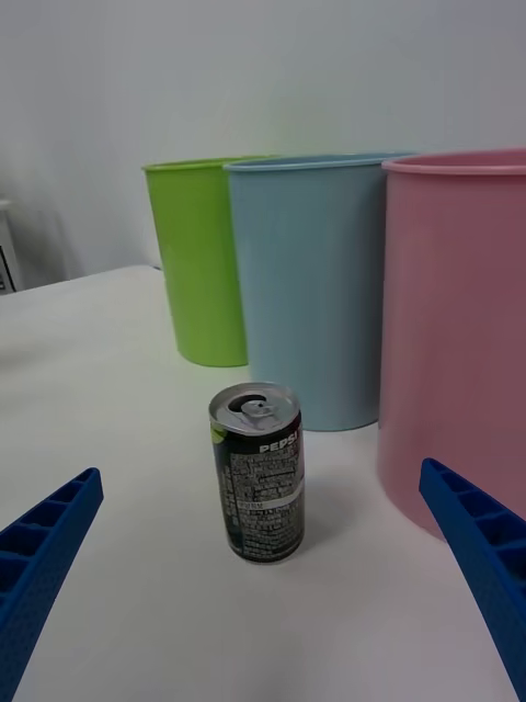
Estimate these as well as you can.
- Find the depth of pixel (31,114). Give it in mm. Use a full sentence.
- The range from the camera to pixel (31,114) is 1321mm.
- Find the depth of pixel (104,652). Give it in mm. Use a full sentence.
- The range from the camera to pixel (104,652) is 229mm.
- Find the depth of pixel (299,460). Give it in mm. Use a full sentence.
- The range from the camera to pixel (299,460) is 250mm.
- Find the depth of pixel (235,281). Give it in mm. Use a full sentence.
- The range from the camera to pixel (235,281) is 460mm.
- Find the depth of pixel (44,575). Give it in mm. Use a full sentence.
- The range from the camera to pixel (44,575) is 98mm.
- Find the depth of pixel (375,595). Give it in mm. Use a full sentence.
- The range from the camera to pixel (375,595) is 248mm.
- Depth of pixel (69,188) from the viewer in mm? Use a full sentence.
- The depth at pixel (69,188) is 1262mm.
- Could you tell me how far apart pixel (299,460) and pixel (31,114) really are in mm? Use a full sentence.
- Taking depth into account, pixel (299,460) and pixel (31,114) are 1526mm apart.
